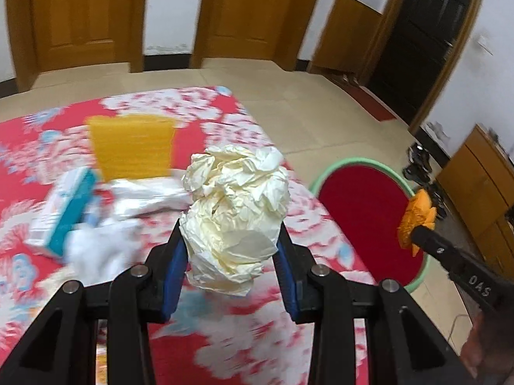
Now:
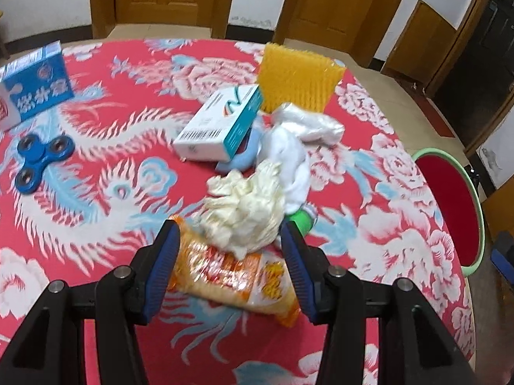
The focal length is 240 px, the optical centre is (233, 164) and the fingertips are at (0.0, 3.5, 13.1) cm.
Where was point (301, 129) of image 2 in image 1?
[136, 203]
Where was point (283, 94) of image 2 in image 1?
[119, 166]
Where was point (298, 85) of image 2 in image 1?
[130, 155]
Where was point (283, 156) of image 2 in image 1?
[84, 259]
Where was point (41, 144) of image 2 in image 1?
out of view
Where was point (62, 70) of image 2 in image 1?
out of view
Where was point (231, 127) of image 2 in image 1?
[57, 225]
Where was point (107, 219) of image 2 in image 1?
out of view
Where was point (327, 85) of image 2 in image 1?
[158, 147]
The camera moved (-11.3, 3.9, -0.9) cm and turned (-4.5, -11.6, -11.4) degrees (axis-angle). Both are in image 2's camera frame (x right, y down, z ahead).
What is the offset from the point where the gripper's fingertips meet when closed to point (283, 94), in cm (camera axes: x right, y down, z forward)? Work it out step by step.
In image 1: (119, 166)
Lens distortion: too large to triangulate
Depth by eye: about 23.5 cm
Right of the camera: about 5.1 cm
Down from the camera: about -7.2 cm
Offset = (right, down, depth) - fingertips = (5.1, -7.2, 23.5) - (0.0, 3.5, 13.1) = (5.1, -10.7, 10.4) cm
Between the fingers? no
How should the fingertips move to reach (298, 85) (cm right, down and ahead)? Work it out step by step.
In image 1: (130, 155)
Lens distortion: too large to triangulate
Depth by eye: about 22.6 cm
Right of the camera: about 6.6 cm
Down from the camera: about -7.9 cm
Offset = (right, down, depth) - fingertips = (6.6, -7.9, 22.6) - (0.0, 3.5, 13.1) = (6.6, -11.4, 9.5) cm
Between the fingers? no
